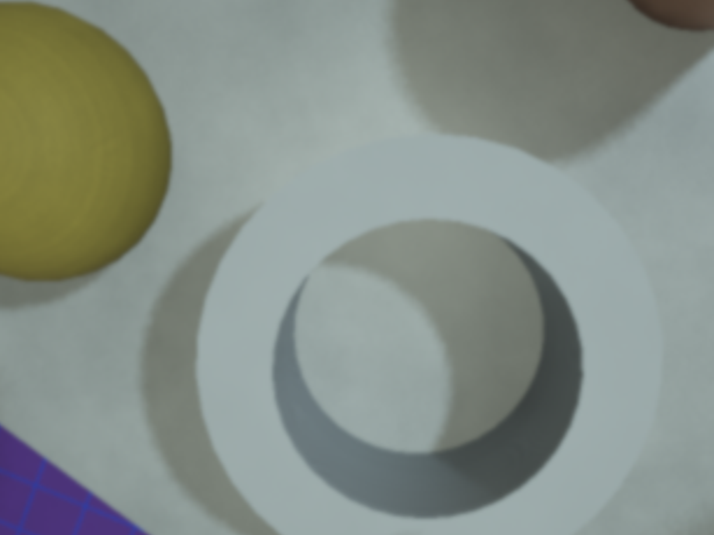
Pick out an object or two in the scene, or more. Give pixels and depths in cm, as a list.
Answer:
- ball (26, 140): 16.5 cm

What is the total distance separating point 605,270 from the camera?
0.180m

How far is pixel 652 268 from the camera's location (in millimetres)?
227

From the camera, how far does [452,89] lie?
223mm

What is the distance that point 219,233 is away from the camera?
23.0 centimetres

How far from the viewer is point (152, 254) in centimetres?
23.2

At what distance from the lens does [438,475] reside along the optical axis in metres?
0.216

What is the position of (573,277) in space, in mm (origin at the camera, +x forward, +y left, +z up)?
(180, -51, -3)

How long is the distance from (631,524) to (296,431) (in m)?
0.119

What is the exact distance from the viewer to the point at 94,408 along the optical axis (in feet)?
0.782

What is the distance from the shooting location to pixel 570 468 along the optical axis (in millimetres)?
186

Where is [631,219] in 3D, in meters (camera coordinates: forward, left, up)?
(0.226, -0.080, 0.013)
